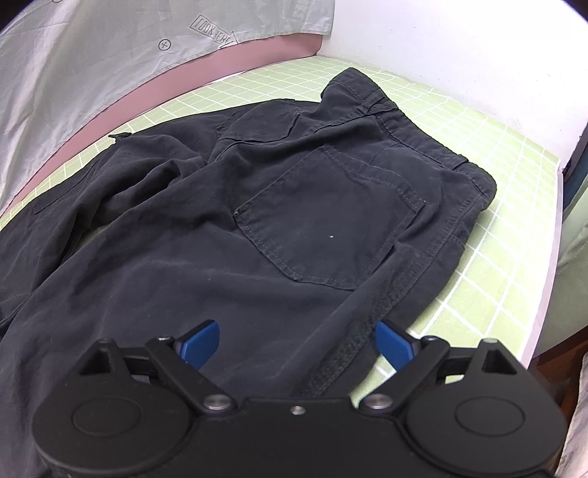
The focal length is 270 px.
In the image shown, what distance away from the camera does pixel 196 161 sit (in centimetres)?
25.6

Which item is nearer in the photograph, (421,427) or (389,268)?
(421,427)

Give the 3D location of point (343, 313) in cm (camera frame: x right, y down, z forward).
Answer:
(2.6, 3.5, 15.7)

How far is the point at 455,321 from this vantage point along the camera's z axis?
0.613 feet

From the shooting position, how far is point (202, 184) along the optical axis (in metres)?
0.222

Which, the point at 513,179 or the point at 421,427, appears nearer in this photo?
the point at 421,427

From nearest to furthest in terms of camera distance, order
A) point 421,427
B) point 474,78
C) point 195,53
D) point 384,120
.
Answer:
point 421,427 < point 384,120 < point 474,78 < point 195,53

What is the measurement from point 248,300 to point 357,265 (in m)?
0.085

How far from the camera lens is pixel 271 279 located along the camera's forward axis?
0.199 meters

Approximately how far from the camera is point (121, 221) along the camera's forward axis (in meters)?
0.203

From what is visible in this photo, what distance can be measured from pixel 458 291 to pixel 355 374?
120 mm

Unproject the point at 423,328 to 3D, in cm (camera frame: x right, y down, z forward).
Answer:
(9.4, 5.6, 18.6)

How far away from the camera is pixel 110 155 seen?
0.985 ft

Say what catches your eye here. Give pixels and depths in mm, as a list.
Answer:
- black trousers (294, 206): 237 mm
- green grid mat (496, 235): 237 mm

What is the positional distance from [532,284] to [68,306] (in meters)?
0.440

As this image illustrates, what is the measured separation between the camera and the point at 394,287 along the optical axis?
181 mm

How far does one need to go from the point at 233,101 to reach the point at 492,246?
0.460m

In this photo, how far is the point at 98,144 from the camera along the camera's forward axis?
387mm
